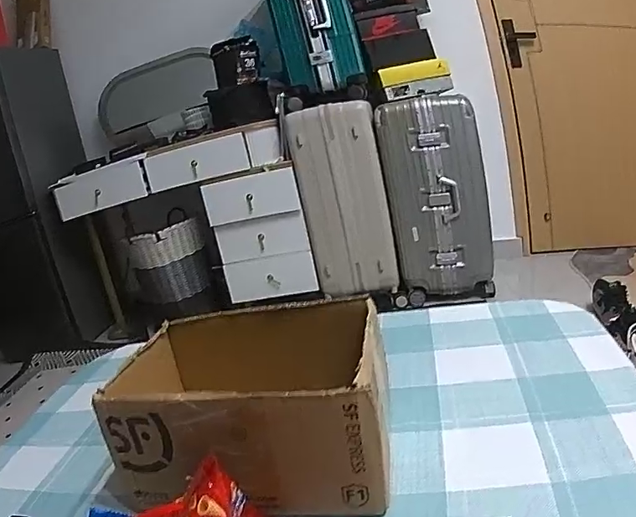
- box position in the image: (x=264, y=421)
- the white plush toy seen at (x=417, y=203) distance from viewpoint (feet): not found
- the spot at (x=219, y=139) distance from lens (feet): 6.0
